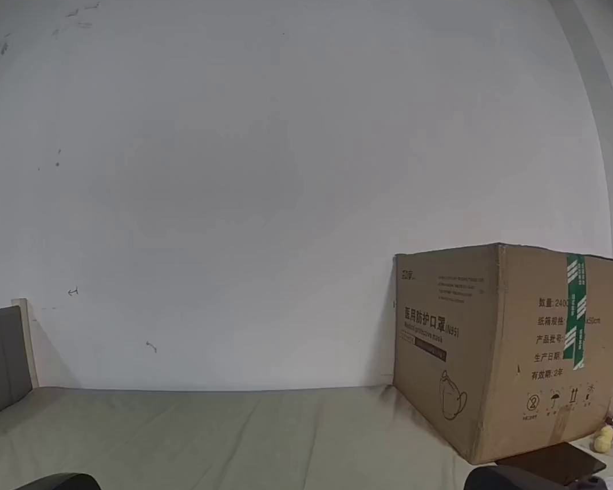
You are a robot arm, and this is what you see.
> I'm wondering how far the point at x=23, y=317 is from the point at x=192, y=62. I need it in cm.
about 125.8 cm
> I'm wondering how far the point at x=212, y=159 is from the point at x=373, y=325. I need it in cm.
about 85.3 cm
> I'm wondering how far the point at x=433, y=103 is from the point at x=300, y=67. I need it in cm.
about 55.8 cm
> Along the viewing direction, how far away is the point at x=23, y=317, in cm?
about 98.0 cm
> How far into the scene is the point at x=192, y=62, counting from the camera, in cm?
about 118.9 cm
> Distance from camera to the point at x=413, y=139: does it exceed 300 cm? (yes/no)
no
